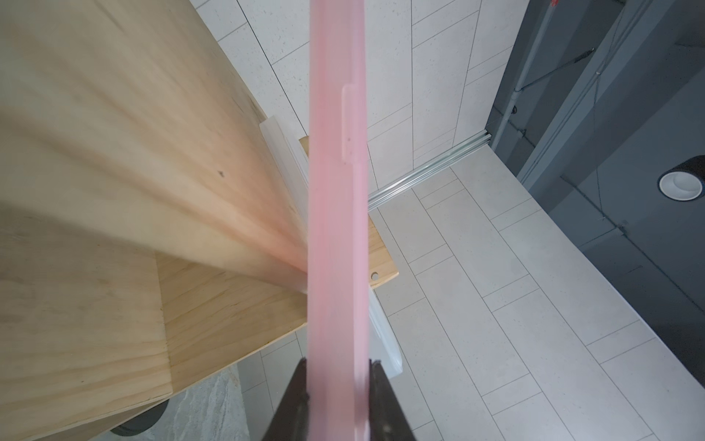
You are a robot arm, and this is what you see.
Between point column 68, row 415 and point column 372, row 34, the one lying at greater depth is point column 372, row 34.
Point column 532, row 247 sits 65.6 cm from the camera.
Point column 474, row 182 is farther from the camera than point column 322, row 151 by 66.7 cm.
